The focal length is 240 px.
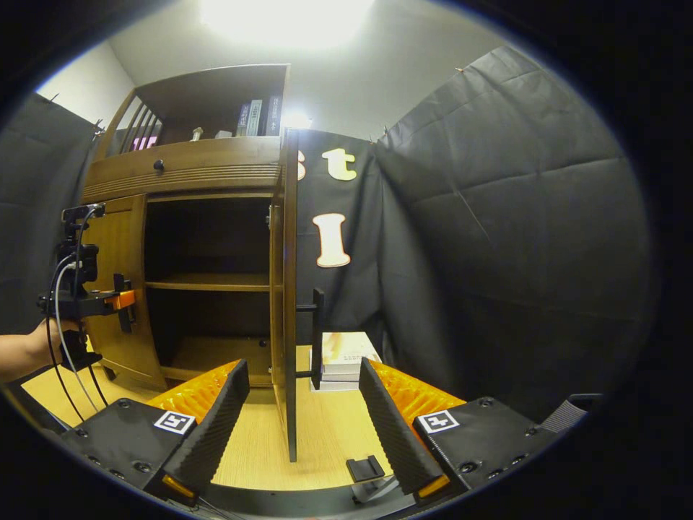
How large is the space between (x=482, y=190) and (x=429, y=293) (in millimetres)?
485

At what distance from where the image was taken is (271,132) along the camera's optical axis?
21.55 inches

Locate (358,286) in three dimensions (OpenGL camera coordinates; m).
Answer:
(0.064, -0.154, -1.197)

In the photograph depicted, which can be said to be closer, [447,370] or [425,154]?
[447,370]

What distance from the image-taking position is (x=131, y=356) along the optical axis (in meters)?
0.341

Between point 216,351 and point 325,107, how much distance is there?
1728 millimetres

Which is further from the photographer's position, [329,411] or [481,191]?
[481,191]

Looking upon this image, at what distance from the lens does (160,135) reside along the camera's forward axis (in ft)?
2.033

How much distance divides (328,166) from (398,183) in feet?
1.406

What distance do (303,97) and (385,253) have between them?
1354mm

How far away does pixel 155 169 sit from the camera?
355 mm

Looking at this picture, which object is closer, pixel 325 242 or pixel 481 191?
pixel 481 191

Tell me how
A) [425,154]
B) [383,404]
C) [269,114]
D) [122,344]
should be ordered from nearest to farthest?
[383,404], [122,344], [269,114], [425,154]

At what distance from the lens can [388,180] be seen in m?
1.174

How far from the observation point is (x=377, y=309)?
47.28 inches

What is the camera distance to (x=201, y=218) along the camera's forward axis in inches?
27.48

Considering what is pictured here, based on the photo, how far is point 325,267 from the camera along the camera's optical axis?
115.7cm

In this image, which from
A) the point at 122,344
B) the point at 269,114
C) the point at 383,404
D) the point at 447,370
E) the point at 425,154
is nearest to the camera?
the point at 383,404

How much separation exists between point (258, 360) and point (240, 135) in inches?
30.46

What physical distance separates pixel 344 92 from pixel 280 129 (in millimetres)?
1350

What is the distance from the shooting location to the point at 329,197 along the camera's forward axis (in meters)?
1.199

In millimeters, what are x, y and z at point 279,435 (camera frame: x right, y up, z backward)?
(-122, -439, -355)

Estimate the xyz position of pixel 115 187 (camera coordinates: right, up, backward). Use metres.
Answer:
(-0.534, 0.209, -0.315)
